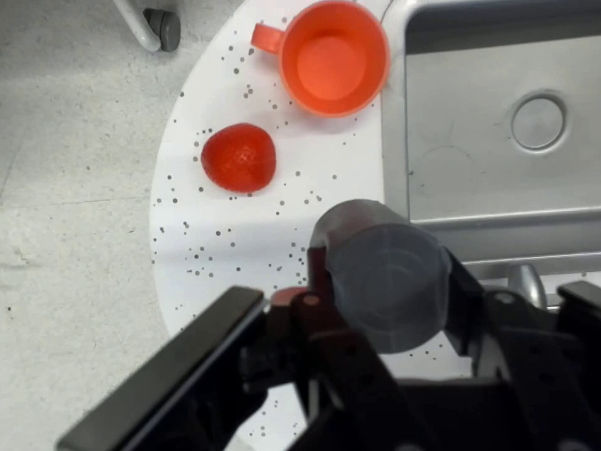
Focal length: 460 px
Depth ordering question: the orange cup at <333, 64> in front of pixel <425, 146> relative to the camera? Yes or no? yes
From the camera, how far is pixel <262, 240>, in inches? approximately 12.2 inches
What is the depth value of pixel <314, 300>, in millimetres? approximately 124 millimetres
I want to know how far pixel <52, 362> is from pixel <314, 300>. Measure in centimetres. approximately 105.5 centimetres
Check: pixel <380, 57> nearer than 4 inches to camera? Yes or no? no
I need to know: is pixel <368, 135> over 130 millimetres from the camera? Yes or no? yes
